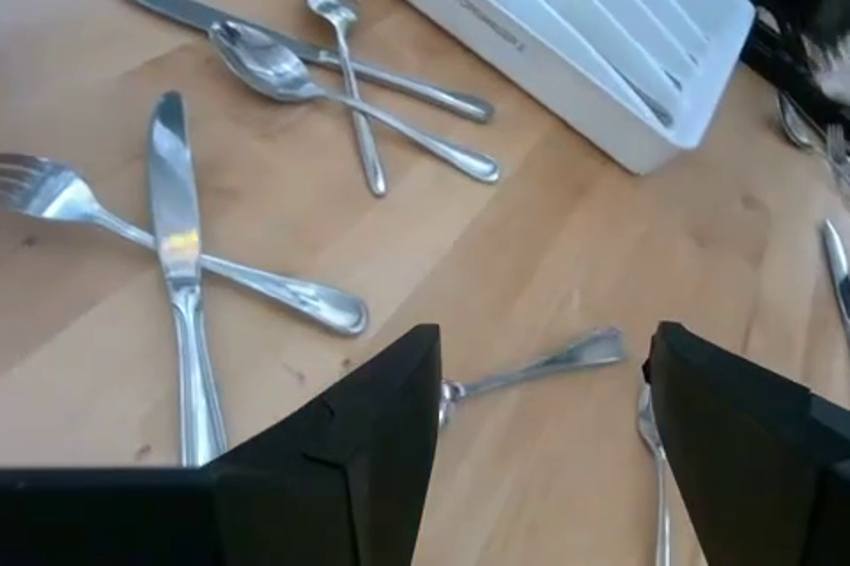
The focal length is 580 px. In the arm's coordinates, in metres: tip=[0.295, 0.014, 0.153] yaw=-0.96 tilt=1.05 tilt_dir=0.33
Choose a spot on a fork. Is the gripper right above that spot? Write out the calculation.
Fork: pixel (112, 229)
Where the gripper would land: (337, 520)
Gap right in the picture ≈ -0.117 m
Gap up in the picture ≈ 0.104 m
Picture right, in the arm's axes = (cos(yaw), sin(yaw)) = (cos(-0.96), sin(-0.96)) = (0.574, -0.819)
Picture up, in the arm's axes = (-sin(yaw), cos(yaw)) = (0.819, 0.574)
Move = gap right · picture right + gap up · picture up = -0.117 · (0.574, -0.819) + 0.104 · (0.819, 0.574) = (0.018, 0.156) m
Goal = tip + move = (0.295, 0.014) + (0.018, 0.156) = (0.313, 0.170) m
Distance to move = √(0.018² + 0.156²) = 0.157 m
Lined up (within 0.02 m)? 0.157 ≥ 0.02, so no
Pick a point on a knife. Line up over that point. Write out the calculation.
Knife: pixel (174, 266)
Where the gripper would land: (337, 520)
Gap right in the picture ≈ -0.088 m
Gap up in the picture ≈ 0.092 m
Picture right, in the arm's axes = (cos(yaw), sin(yaw)) = (cos(-0.96), sin(-0.96)) = (0.574, -0.819)
Picture up, in the arm's axes = (-sin(yaw), cos(yaw)) = (0.819, 0.574)
Move = gap right · picture right + gap up · picture up = -0.088 · (0.574, -0.819) + 0.092 · (0.819, 0.574) = (0.025, 0.125) m
Goal = tip + move = (0.295, 0.014) + (0.025, 0.125) = (0.320, 0.139) m
Distance to move = √(0.025² + 0.125²) = 0.127 m
Lined up before moving (within 0.02 m)? 0.127 ≥ 0.02, so no
